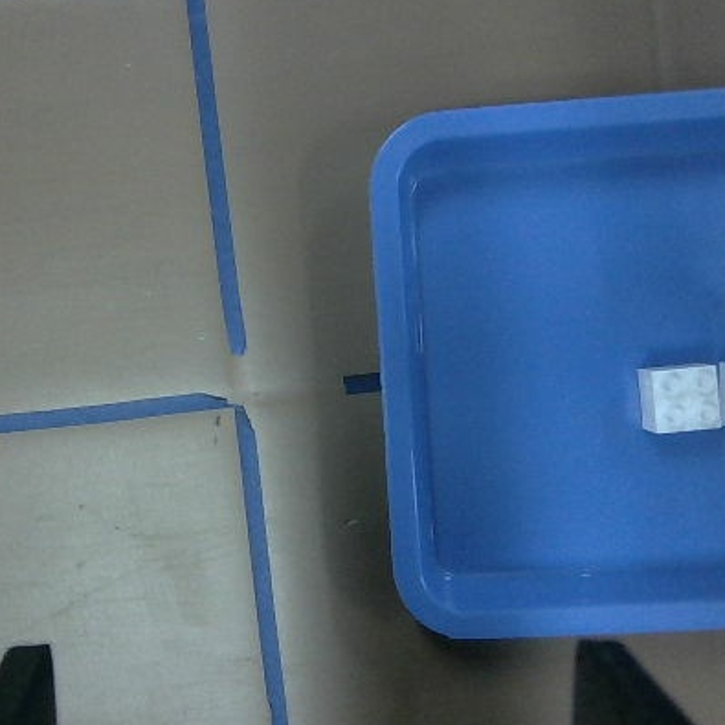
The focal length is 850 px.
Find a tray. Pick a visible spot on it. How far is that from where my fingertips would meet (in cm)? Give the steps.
Where the fingertips would meet: at (318, 651), depth ≈ 16.0 cm
Tray: at (413, 456), depth ≈ 43.0 cm
Forward = object depth - fingertip depth = 43.0 - 16.0 = 27.0 cm
Right of the fingertips ≈ 6.8 cm
Down from the fingertips ≈ -0.1 cm
Distance = sqrt(forward^2 + right^2 + down^2) = sqrt(27.0^2 + 6.8^2 + (-0.1)^2) = 27.8 cm
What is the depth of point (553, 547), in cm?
45.7
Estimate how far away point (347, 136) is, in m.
0.46
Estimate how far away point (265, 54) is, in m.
0.46
